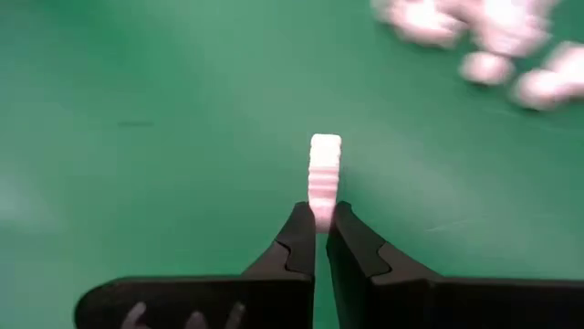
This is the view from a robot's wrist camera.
Seen from the camera, the surface at (358,314) lies at a depth of 2.6 in.
From the viewpoint of this photo, the surface at (484,128) is 5.4 in away.
The camera sees the surface at (531,235) at a depth of 4.7 in.
Between the surface at (292,252) and the surface at (190,193), the one closer to the camera is the surface at (292,252).
The distance from the surface at (531,235) to the surface at (484,128) is 1.9 in.
Of the surface at (527,214) and the surface at (48,305), the one sitting further away is the surface at (48,305).
distance from the surface at (358,314) to the surface at (48,305) is roughly 8.0 in
